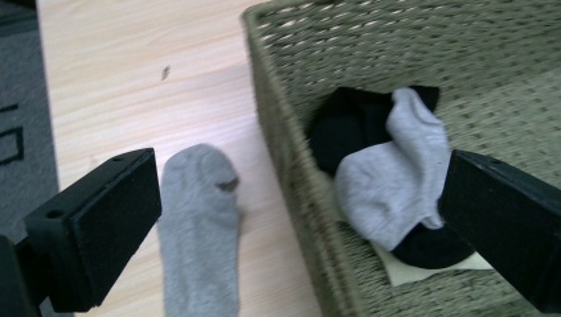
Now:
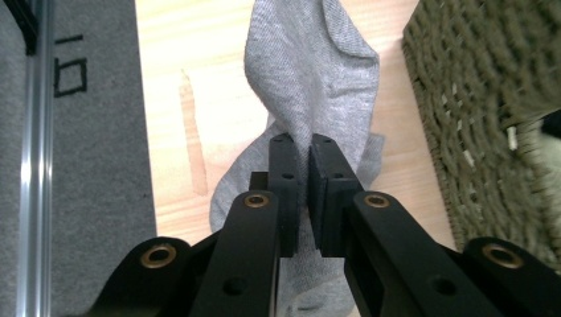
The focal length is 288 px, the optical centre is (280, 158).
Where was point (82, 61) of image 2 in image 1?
[18, 130]
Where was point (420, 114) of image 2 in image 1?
[275, 170]
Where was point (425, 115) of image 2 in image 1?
[276, 171]
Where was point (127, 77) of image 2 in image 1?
hidden
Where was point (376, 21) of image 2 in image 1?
[240, 104]
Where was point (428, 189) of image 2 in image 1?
[284, 226]
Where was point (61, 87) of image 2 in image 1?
out of view
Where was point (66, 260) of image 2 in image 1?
out of view
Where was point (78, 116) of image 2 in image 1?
[14, 186]
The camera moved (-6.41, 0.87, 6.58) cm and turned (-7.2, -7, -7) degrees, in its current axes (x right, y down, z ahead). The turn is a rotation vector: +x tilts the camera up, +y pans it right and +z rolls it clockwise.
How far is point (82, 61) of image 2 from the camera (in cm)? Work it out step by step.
Same point in image 1: (18, 130)
Lens distortion: small
Without the rotation = (18, 130) rotated by (7.2, 7, 7) degrees = (77, 70)
Disparity in y = 70 − 61 = 9 px, too small to triangulate
Depth ≈ 95.4 cm
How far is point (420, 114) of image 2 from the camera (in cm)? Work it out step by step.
Same point in image 1: (275, 170)
Lens distortion: small
Without the rotation = (275, 170) rotated by (7.2, 7, 7) degrees = (311, 135)
Disparity in x = 311 − 420 = -109 px
Pixels from centre = 311 − 280 = 31 px
Depth = (focal length × move right − pixels from centre × move ahead) ÷ disparity = (288 × (-6.41) − 31 × 6.58) ÷ (-109) = (-1846.08 − 203.98) ÷ (-109) = -2050.06 ÷ (-109) = 18.8 cm
